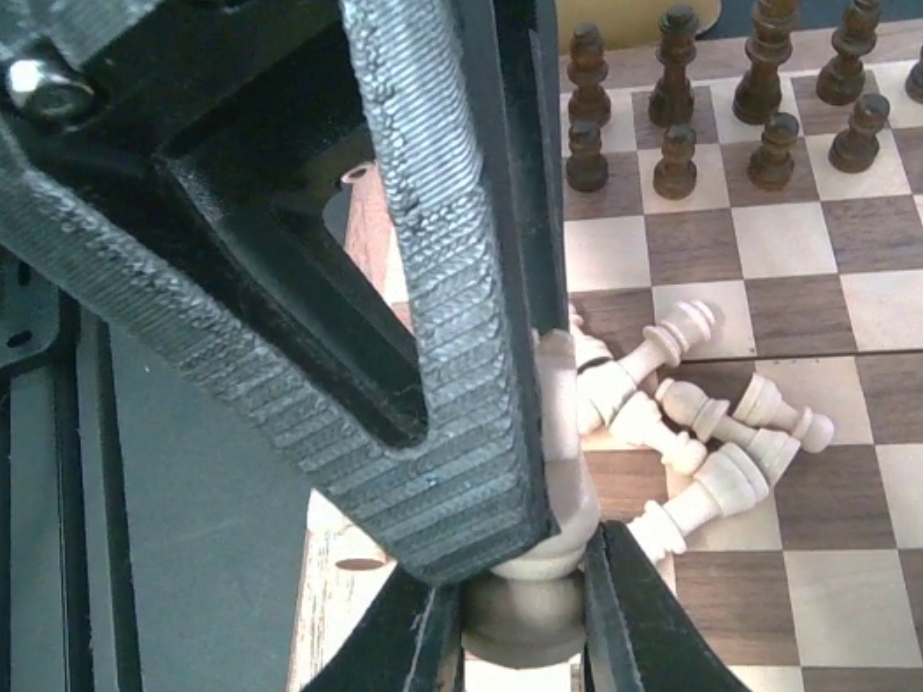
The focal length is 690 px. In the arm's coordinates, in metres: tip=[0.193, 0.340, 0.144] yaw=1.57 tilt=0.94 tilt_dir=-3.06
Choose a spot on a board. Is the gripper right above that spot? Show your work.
Board: pixel (895, 292)
Going straight down, the gripper lands at: (519, 560)
Error right in the image ≈ 0.111 m
Error up in the image ≈ 0.096 m
Image right, in the arm's axes = (cos(yaw), sin(yaw)) = (cos(1.57), sin(1.57)) = (0.001, 1.000)
Image up, in the arm's axes = (-sin(yaw), cos(yaw)) = (-1.000, 0.001)
Move = error right * image right + error up * image up = 0.111 * (0.001, 1.000) + 0.096 * (-1.000, 0.001) = (-0.096, 0.111) m
New position = tip + move = (0.193, 0.340) + (-0.096, 0.111) = (0.097, 0.451) m
Distance to move = sqrt((-0.096)^2 + 0.111^2) = 0.147 m
Lined up (within 0.02 m)? 0.147 >= 0.02, so no
